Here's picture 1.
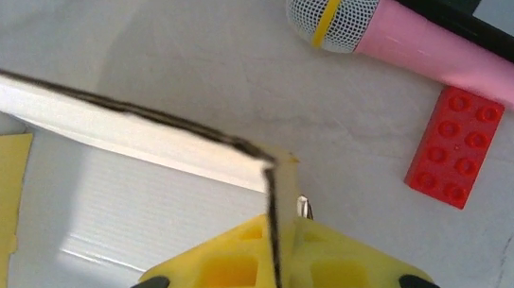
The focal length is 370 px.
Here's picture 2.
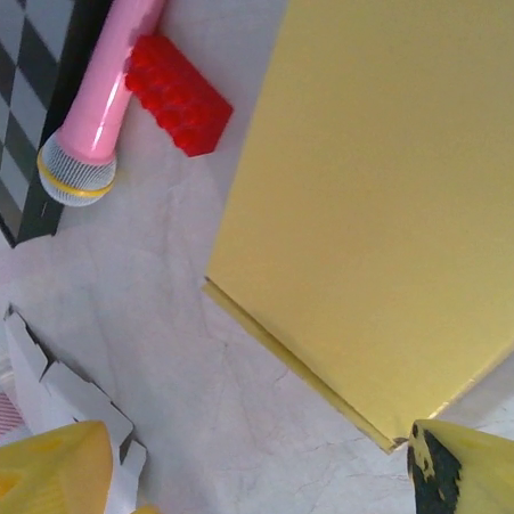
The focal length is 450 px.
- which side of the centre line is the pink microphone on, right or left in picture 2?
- left
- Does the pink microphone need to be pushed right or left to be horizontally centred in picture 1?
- left
